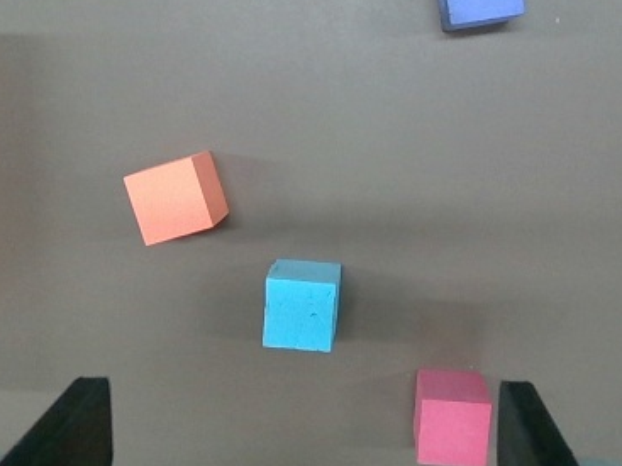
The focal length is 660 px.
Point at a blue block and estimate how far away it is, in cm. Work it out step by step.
Location: (300, 288)
Edges: (298, 350), (305, 262)
Size in pixels = √((305 − 298)² + (350 − 262)²) = 88 px
Real size ≈ 7.4 cm
Distance from the camera = focal length × real size ÷ size in pixels = 660 × 7.4 ÷ 88 = 55.5 cm
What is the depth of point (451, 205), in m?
0.59
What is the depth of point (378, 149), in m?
0.59
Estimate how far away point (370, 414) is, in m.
0.61
